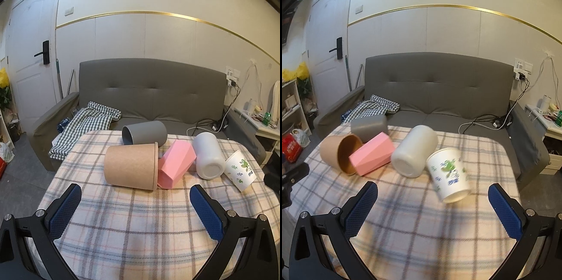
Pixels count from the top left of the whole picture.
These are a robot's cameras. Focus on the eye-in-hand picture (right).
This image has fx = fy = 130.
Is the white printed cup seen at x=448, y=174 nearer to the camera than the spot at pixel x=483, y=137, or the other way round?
The white printed cup seen at x=448, y=174.
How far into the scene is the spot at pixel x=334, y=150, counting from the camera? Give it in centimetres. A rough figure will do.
23 cm.
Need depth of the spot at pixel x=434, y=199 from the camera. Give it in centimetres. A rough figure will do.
23 cm.
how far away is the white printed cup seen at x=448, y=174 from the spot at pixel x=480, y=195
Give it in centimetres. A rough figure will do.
9 cm.
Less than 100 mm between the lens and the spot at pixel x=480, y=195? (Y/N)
N.
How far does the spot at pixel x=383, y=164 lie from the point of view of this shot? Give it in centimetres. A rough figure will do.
28 cm.
